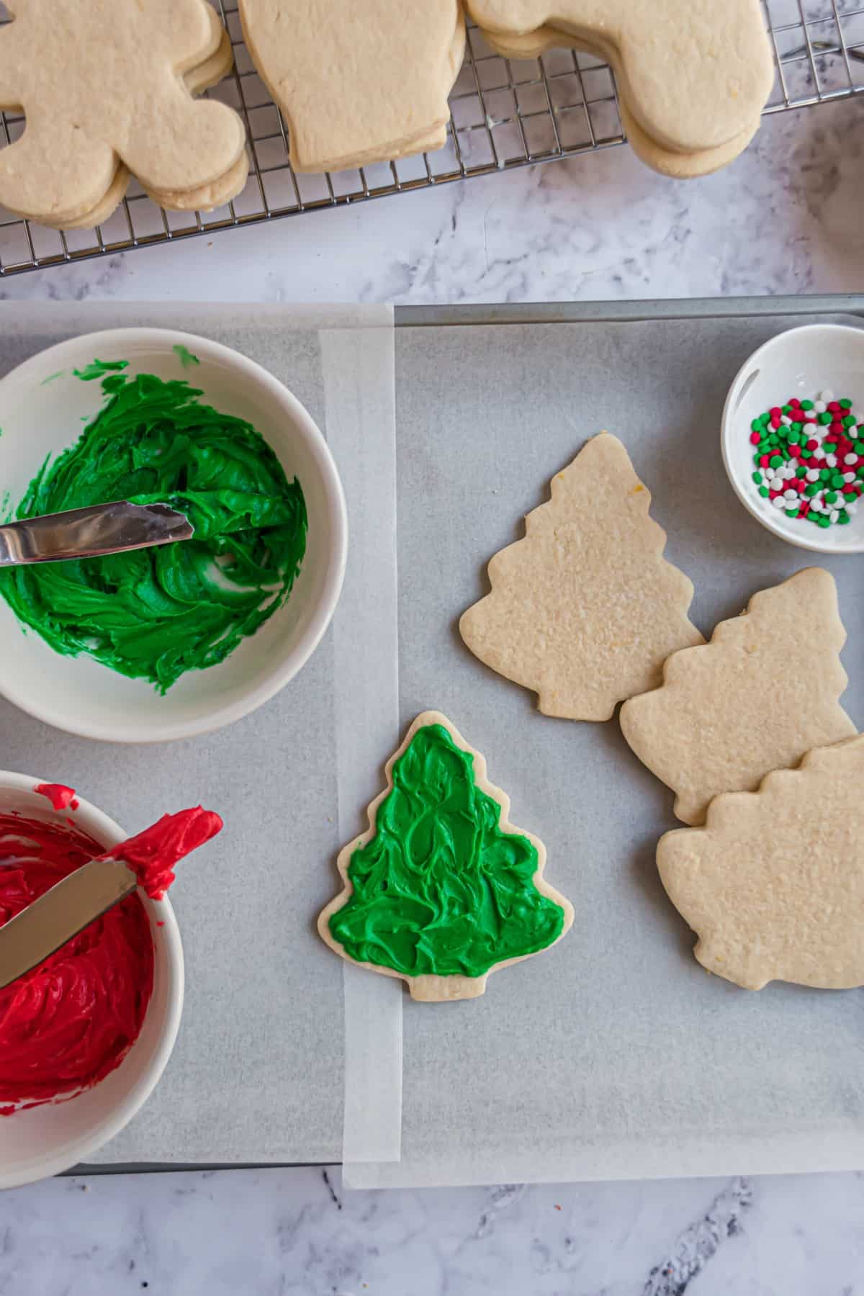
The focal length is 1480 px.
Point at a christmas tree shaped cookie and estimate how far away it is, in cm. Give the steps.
Position in the image: (441, 875)
Edge pixels: (433, 712), (448, 997)
Size in pixels = √((448 - 433)² + (997 - 712)²) = 285 px
Real size ≈ 9.4 cm
Distance from the camera = focal length · real size / size in pixels = 1480 · 9.4 / 285 = 48.8 cm
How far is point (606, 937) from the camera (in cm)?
49.4
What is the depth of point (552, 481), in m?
0.49
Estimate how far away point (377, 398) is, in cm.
49.1
